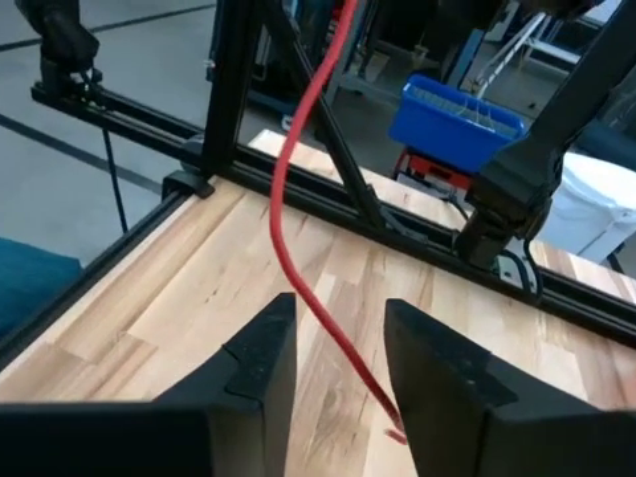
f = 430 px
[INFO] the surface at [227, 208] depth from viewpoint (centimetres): 52.3
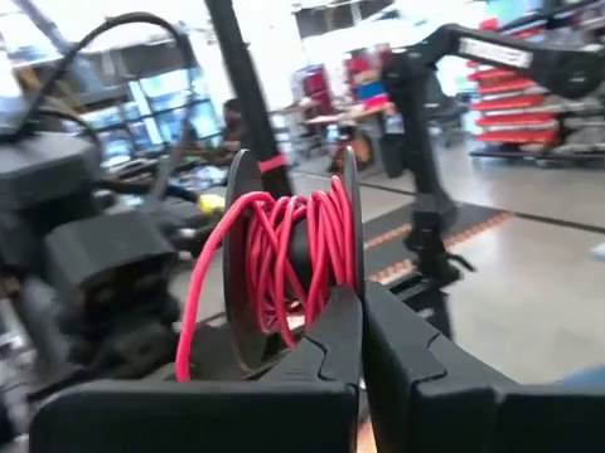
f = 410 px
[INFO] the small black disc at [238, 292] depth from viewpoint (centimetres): 12.1
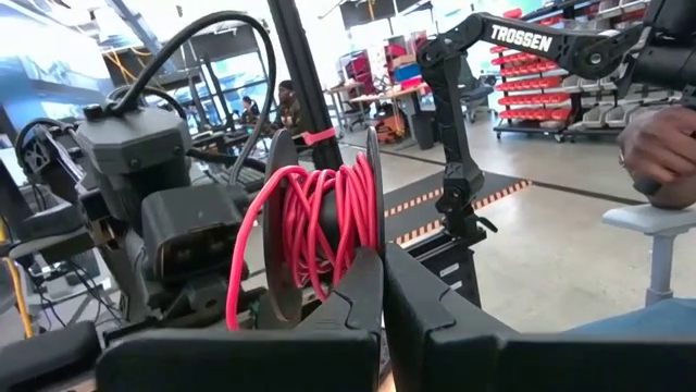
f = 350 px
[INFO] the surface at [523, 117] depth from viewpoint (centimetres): 393.3
